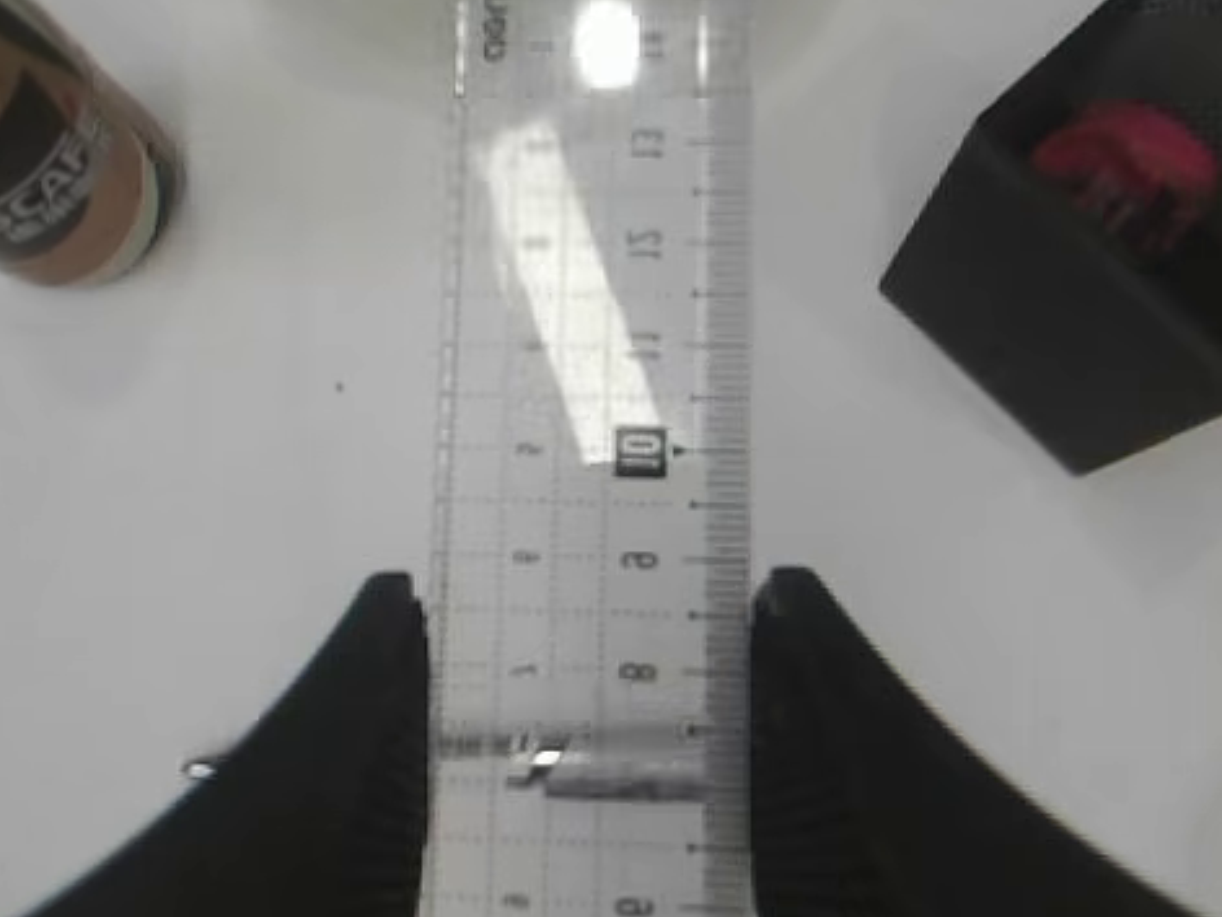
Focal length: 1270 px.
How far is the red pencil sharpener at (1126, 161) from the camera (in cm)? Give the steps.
Real size ≈ 3.9 cm
Edge pixels: (1072, 117), (1197, 219)
Apparent size = √((1197 − 1072)² + (219 − 117)²) = 161 px
Distance from the camera = focal length × real size / apparent size = 1270 × 3.9 / 161 = 30.8 cm
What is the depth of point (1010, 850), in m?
0.073
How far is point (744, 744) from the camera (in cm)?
10.7
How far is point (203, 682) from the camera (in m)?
0.330
